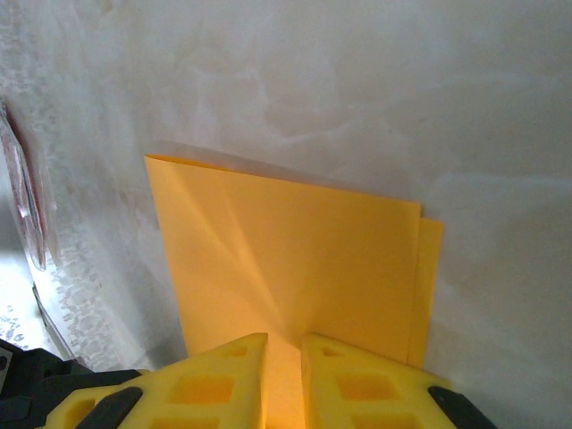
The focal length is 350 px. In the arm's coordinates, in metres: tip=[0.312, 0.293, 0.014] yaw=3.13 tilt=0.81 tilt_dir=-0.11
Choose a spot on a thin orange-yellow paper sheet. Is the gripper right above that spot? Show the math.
Thin orange-yellow paper sheet: at (281, 258)
Going straight down, the gripper lands at: (297, 344)
Error right in the picture ~ -0.005 m
Error up in the picture ~ 0.025 m
Picture right, in the arm's axes = (cos(yaw), sin(yaw)) = (cos(3.13), sin(3.13)) = (-1.000, 0.012)
Picture up, in the arm's axes = (-sin(yaw), cos(yaw)) = (-0.012, -1.000)
Move = error right * picture right + error up * picture up = -0.005 * (-1.000, 0.012) + 0.025 * (-0.012, -1.000) = (0.005, -0.025) m
New position = tip + move = (0.312, 0.293) + (0.005, -0.025) = (0.317, 0.268) m
Length of the move = sqrt(0.005**2 + (-0.025)**2) = 0.025 m
Lined up (within 0.02 m)? 0.025 >= 0.02, so no
